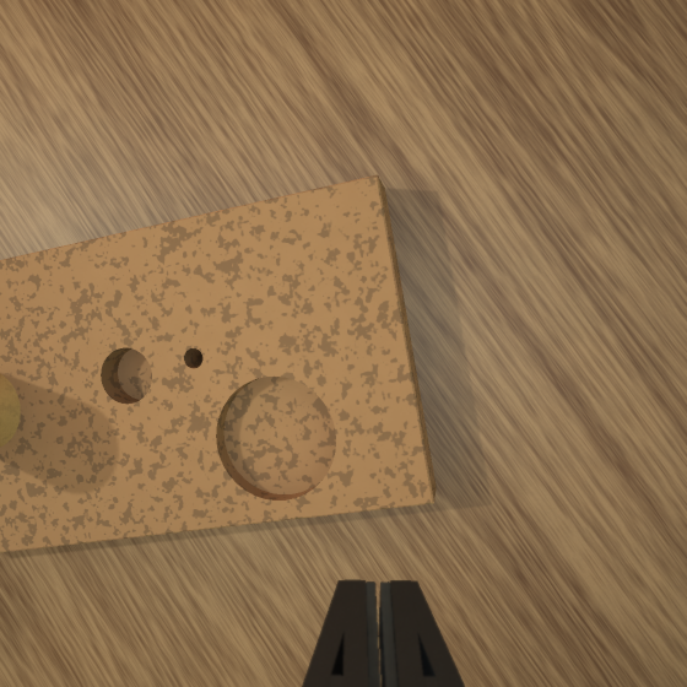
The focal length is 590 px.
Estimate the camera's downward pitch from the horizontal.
79 degrees
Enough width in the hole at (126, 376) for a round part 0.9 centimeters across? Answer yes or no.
Yes
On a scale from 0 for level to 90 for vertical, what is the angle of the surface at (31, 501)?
0 degrees
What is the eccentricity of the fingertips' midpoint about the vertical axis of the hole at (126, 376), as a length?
9.4 centimeters
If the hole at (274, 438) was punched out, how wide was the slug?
3.8 centimeters
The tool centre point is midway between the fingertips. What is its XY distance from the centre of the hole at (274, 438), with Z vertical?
4.2 centimeters
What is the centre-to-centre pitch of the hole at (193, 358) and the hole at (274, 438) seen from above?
3.5 centimeters
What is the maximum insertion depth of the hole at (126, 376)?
1.0 centimeters
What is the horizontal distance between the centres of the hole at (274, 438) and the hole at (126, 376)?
5.2 centimeters
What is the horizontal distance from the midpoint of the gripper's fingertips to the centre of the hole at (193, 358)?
7.6 centimeters
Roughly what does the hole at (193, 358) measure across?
0.6 centimeters
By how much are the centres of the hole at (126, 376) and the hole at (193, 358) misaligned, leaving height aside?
2.3 centimeters
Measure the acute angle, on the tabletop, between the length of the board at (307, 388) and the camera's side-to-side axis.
10 degrees
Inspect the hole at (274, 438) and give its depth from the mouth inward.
0.6 centimeters
